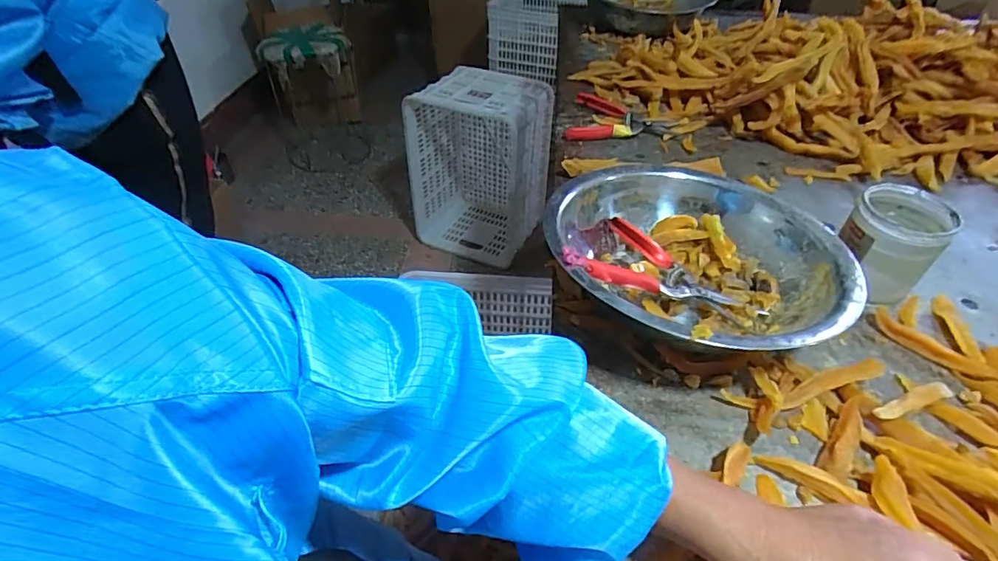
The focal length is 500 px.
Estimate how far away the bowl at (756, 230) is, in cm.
48.7
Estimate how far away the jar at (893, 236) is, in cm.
51.2
